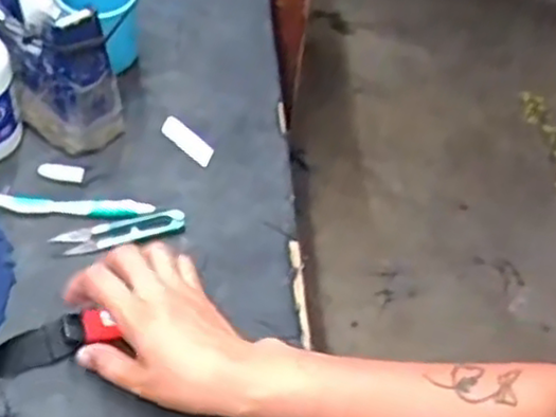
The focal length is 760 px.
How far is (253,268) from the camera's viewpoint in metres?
0.58

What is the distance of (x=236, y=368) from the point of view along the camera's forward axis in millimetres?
455

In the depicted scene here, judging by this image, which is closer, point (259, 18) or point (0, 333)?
point (0, 333)

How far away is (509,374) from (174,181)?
321 mm

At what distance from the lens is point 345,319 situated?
5.388ft

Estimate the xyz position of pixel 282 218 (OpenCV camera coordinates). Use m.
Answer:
(0.003, 0.008, 0.624)

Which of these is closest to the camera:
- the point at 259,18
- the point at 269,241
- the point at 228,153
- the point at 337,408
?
the point at 337,408

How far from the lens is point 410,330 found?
1.61 m

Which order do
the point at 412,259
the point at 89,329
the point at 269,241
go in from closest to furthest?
the point at 89,329, the point at 269,241, the point at 412,259

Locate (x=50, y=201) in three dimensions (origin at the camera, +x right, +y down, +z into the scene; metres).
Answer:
(-0.179, -0.005, 0.593)

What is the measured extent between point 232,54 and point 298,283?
0.28 metres

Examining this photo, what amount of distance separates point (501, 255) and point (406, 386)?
4.389 ft

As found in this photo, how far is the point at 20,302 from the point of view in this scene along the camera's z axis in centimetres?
54.2

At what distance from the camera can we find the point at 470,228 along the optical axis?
5.756 feet

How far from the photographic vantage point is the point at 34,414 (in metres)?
0.48

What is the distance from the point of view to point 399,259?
1.68 metres

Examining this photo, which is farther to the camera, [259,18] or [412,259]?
[412,259]

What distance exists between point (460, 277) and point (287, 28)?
0.66 m

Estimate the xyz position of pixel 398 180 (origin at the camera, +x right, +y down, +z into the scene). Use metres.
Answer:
(0.288, -0.067, 1.836)

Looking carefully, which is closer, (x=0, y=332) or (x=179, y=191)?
(x=0, y=332)

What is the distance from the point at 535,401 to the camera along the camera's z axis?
0.42m

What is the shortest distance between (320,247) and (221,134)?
3.362ft

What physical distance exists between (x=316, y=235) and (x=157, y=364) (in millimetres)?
1248
